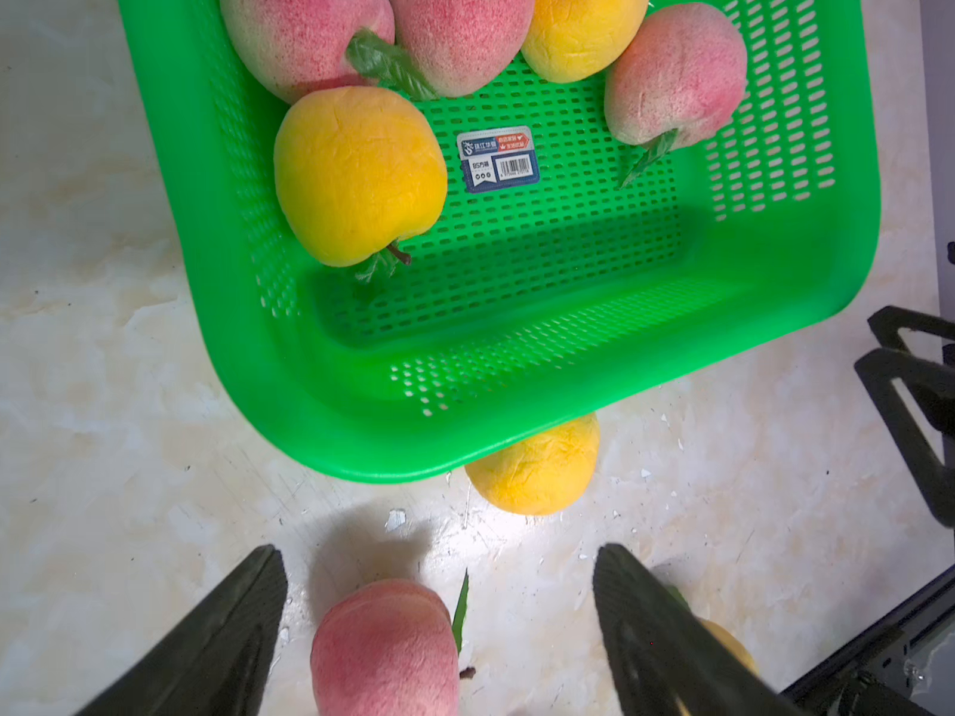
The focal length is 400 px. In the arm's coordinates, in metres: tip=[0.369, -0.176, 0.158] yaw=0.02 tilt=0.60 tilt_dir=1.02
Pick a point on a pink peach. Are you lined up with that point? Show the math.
Pink peach: pixel (288, 36)
Going straight down, the gripper lands at: (347, 446)
Error right in the picture ≈ -0.033 m
Error up in the picture ≈ 0.170 m
Picture right, in the arm's axes = (cos(yaw), sin(yaw)) = (cos(0.02), sin(0.02)) = (1.000, 0.020)
Picture up, in the arm's axes = (-sin(yaw), cos(yaw)) = (-0.020, 1.000)
Move = error right × picture right + error up × picture up = -0.033 × (1.000, 0.020) + 0.170 × (-0.020, 1.000) = (-0.036, 0.169) m
New position = tip + move = (0.369, -0.176) + (-0.036, 0.169) = (0.333, -0.007) m
Length of the move = √((-0.036)² + 0.169²) = 0.173 m
Lined up (within 0.02 m)? 0.173 ≥ 0.02, so no
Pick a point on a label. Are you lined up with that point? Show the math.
Label: pixel (499, 155)
Going straight down, the gripper lands at: (347, 446)
Error right in the picture ≈ 0.091 m
Error up in the picture ≈ 0.165 m
Picture right, in the arm's axes = (cos(yaw), sin(yaw)) = (cos(0.02), sin(0.02)) = (1.000, 0.020)
Picture up, in the arm's axes = (-sin(yaw), cos(yaw)) = (-0.020, 1.000)
Move = error right × picture right + error up × picture up = 0.091 × (1.000, 0.020) + 0.165 × (-0.020, 1.000) = (0.088, 0.167) m
New position = tip + move = (0.369, -0.176) + (0.088, 0.167) = (0.457, -0.009) m
Length of the move = √(0.088² + 0.167²) = 0.189 m
Lined up (within 0.02 m)? 0.189 ≥ 0.02, so no
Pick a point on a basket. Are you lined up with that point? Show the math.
Basket: pixel (575, 289)
Going straight down, the gripper lands at: (347, 446)
Error right in the picture ≈ 0.152 m
Error up in the picture ≈ 0.090 m
Picture right, in the arm's axes = (cos(yaw), sin(yaw)) = (cos(0.02), sin(0.02)) = (1.000, 0.020)
Picture up, in the arm's axes = (-sin(yaw), cos(yaw)) = (-0.020, 1.000)
Move = error right × picture right + error up × picture up = 0.152 × (1.000, 0.020) + 0.090 × (-0.020, 1.000) = (0.150, 0.093) m
New position = tip + move = (0.369, -0.176) + (0.150, 0.093) = (0.519, -0.083) m
Length of the move = √(0.150² + 0.093²) = 0.176 m
Lined up (within 0.02 m)? 0.176 ≥ 0.02, so no
